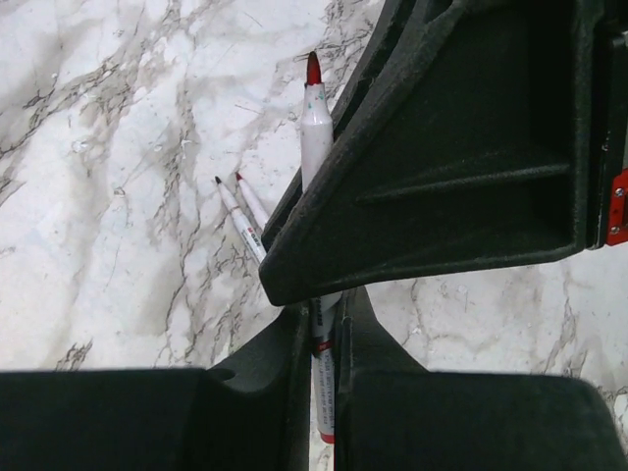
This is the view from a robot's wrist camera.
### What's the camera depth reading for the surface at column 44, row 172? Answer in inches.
12.2 in

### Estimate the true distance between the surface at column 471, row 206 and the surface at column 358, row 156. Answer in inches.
1.3 in

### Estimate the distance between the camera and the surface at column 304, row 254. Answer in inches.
4.3 in

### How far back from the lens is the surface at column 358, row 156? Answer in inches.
3.8 in

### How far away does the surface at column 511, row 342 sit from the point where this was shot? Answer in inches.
11.9 in

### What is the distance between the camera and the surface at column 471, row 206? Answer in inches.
4.2 in

